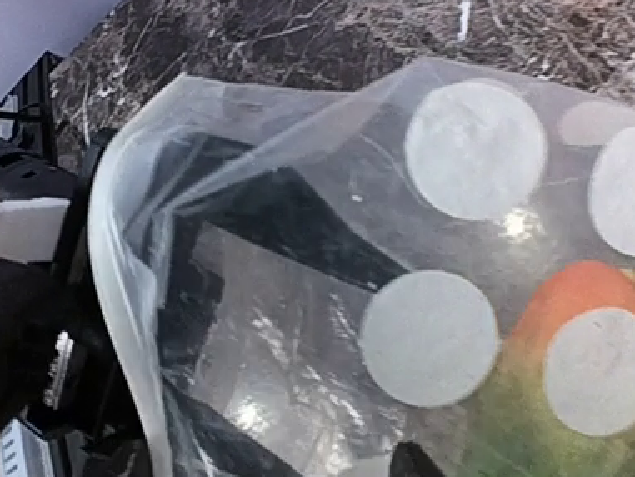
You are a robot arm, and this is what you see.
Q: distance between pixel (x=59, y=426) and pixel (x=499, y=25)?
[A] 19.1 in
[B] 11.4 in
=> [B] 11.4 in
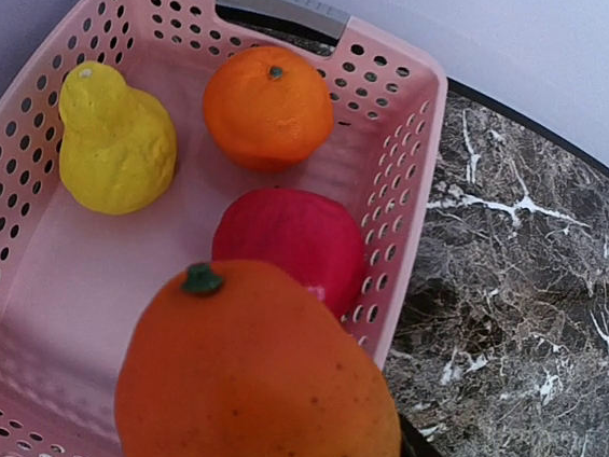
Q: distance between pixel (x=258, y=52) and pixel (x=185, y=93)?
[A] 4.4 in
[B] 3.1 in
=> [B] 3.1 in
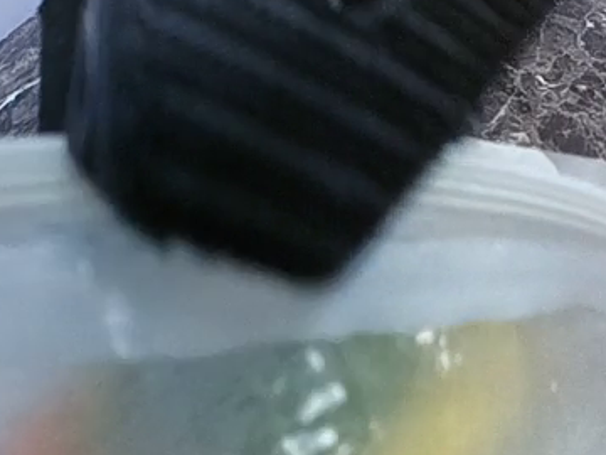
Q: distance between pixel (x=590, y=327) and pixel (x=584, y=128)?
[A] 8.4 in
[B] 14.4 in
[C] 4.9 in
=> [C] 4.9 in
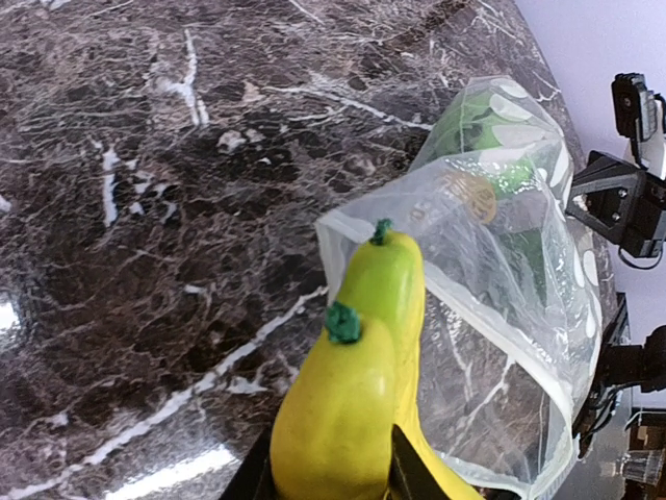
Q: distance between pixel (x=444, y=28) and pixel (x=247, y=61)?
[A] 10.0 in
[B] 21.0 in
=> [A] 10.0 in
